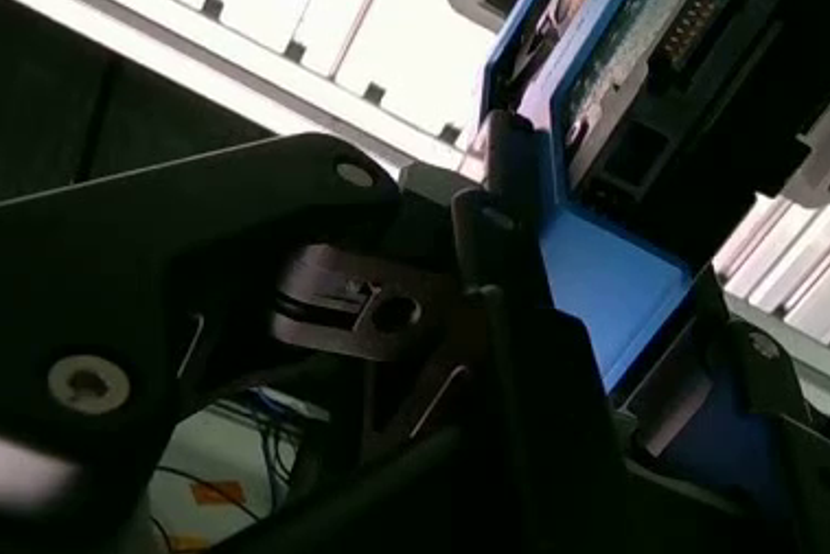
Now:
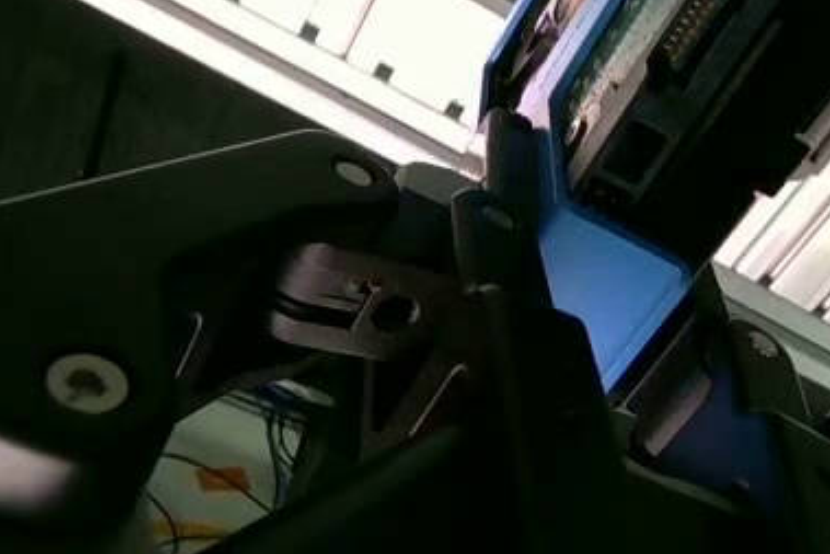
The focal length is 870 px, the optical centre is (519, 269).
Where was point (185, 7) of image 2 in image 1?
[160, 25]
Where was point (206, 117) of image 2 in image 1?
[201, 124]
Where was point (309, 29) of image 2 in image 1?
[295, 48]
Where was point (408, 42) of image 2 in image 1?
[400, 61]
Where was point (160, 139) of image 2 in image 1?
[153, 147]
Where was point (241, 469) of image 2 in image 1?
[237, 483]
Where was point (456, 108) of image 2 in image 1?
[451, 132]
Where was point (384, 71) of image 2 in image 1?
[375, 92]
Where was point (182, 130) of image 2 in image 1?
[176, 138]
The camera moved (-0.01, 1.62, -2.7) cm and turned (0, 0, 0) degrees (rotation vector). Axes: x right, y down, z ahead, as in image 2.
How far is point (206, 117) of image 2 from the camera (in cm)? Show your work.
Same point in image 1: (201, 124)
Lens distortion: small
Corrected for the turn = (201, 124) rotated by (0, 0, 0) degrees = (201, 124)
Disparity in y = 124 - 117 = 7 px, too small to triangulate
Depth by eye ≈ 130.7 cm
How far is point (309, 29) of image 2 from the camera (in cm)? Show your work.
Same point in image 1: (295, 48)
Lens distortion: small
Corrected for the turn = (295, 48) rotated by (0, 0, 0) degrees = (295, 48)
Disparity in y = 48 - 29 = 19 px
Pixels from centre = 48 - 269 = -221 px
Depth = (focal length * move down - pixels from centre * move ahead) / disparity = (870 * 1.62 - (-221) * (-2.7)) / 19 = (1409.4 - 596.7) / 19 = 812.7 / 19 = 42.8 cm
